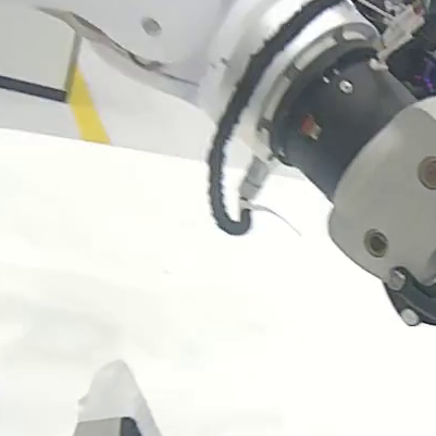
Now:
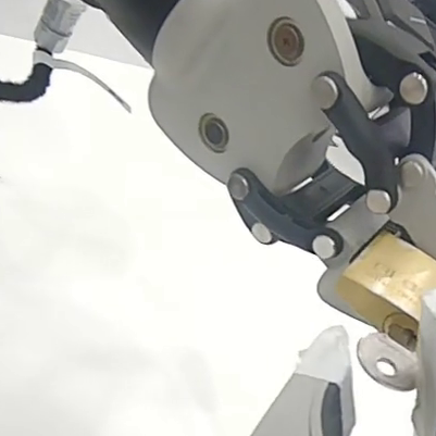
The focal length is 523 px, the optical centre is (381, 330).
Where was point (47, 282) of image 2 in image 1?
[212, 356]
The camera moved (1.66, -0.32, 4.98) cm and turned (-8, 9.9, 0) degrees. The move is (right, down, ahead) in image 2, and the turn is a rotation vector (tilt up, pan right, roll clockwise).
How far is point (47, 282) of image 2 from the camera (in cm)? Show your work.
Same point in image 1: (212, 356)
Lens distortion: too large to triangulate
Estimated depth ≈ 33.1 cm
